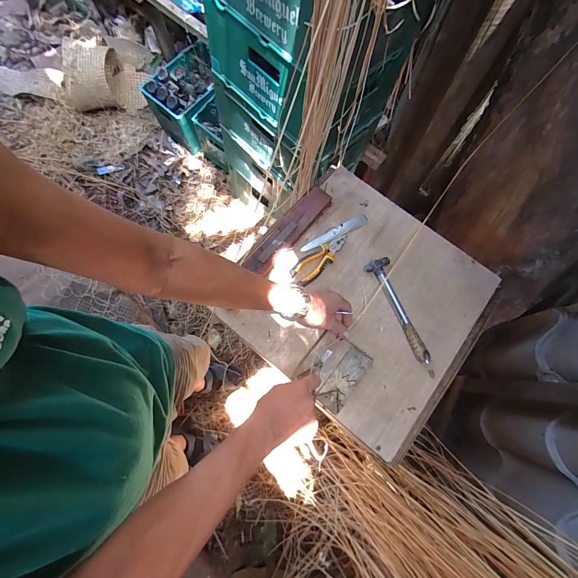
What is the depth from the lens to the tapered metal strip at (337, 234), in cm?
66.0
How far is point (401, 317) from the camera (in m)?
0.600
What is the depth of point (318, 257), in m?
0.619
